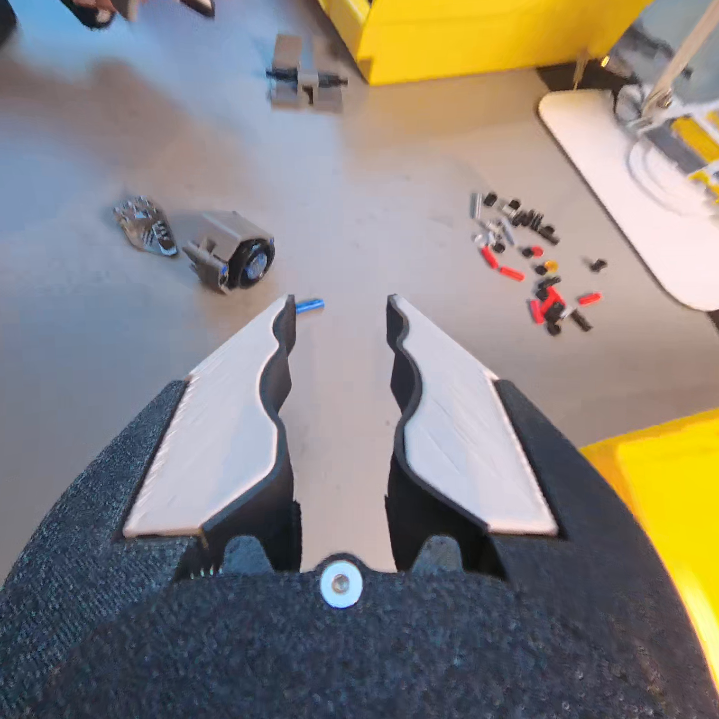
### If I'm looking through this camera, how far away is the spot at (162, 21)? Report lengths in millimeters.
About 288 millimeters.

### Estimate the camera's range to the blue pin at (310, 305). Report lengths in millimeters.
I'd estimate 220 millimeters.

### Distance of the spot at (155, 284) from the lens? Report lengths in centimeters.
Close to 21.1 centimeters.

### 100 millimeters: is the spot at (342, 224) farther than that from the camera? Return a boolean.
true

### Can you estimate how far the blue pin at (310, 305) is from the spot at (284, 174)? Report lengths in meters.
0.106 meters

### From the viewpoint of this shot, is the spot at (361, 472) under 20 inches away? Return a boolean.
true

